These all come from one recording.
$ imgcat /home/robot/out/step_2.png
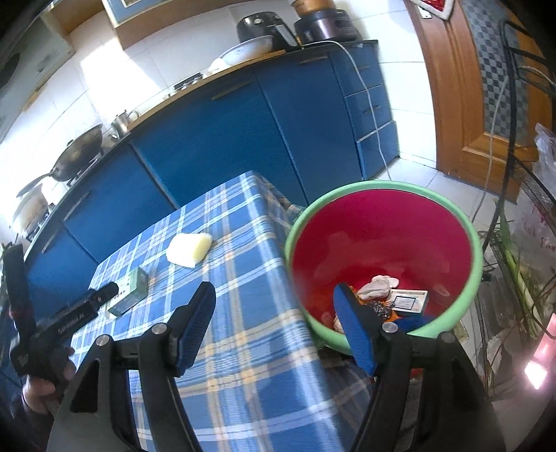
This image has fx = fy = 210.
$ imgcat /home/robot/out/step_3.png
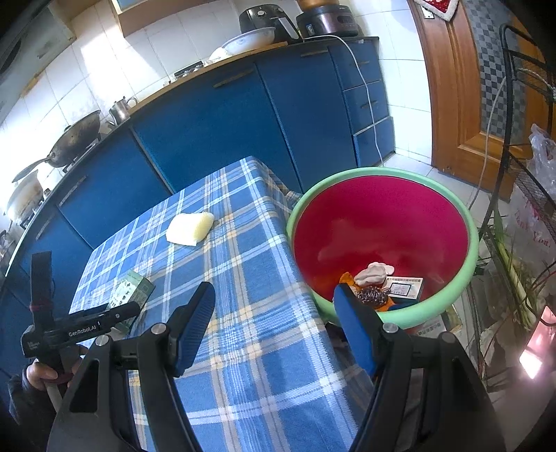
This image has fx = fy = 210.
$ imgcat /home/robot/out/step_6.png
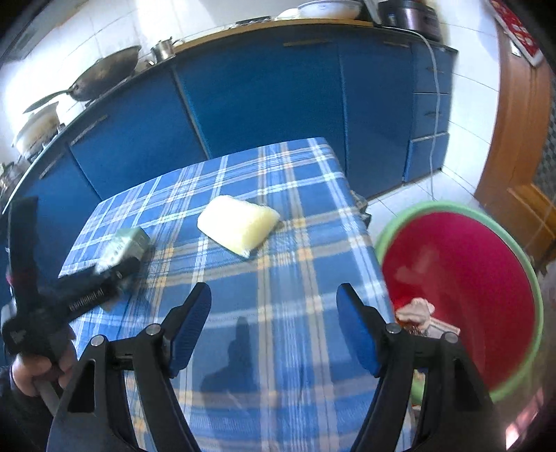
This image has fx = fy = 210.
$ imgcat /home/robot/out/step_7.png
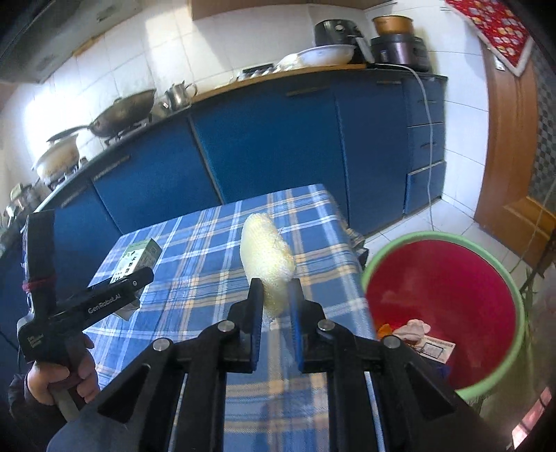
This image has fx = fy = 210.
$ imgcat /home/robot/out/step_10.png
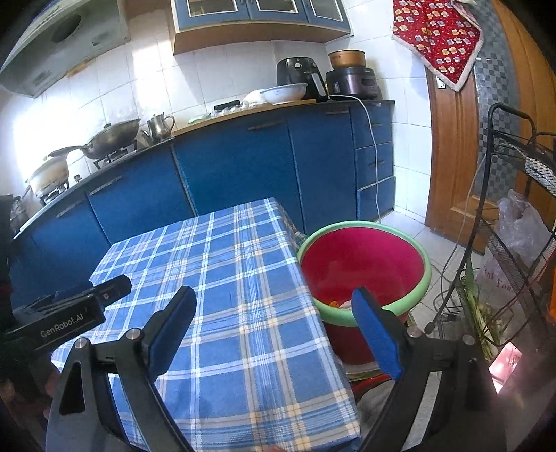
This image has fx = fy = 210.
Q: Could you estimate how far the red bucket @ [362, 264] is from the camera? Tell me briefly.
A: I'd estimate 0.470 metres.
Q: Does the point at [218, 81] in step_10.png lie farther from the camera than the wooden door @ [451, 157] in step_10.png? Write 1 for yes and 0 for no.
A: 1
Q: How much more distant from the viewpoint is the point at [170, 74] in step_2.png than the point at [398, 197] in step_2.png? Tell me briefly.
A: Around 0.521 metres deeper.
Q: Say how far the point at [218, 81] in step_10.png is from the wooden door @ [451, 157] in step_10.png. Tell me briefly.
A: It's about 1.390 metres.
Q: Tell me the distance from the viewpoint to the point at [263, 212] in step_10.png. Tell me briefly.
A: Close to 0.516 metres.
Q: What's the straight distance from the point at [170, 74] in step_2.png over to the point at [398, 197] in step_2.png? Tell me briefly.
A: About 1.198 metres.
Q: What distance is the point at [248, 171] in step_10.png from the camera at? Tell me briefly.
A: Approximately 0.823 metres.
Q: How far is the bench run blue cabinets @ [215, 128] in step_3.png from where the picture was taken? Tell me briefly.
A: Estimated at 0.633 metres.
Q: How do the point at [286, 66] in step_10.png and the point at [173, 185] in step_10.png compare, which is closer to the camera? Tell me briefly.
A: Closer: the point at [173, 185] in step_10.png
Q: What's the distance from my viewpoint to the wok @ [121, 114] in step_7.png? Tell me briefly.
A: 0.543 metres.
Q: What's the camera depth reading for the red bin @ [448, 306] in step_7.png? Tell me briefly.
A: It's roughly 0.281 metres from the lens.
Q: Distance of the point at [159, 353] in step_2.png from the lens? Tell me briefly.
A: Roughly 0.058 metres from the viewpoint.
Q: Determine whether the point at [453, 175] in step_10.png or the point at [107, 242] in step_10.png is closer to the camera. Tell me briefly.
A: The point at [107, 242] in step_10.png, it seems.
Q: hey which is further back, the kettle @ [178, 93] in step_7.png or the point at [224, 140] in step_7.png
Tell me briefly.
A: The kettle @ [178, 93] in step_7.png lies farther out.
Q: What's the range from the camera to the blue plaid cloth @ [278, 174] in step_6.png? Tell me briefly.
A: Roughly 0.281 metres from the viewpoint.
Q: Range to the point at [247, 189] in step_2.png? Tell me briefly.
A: The point at [247, 189] in step_2.png sits about 0.380 metres away.
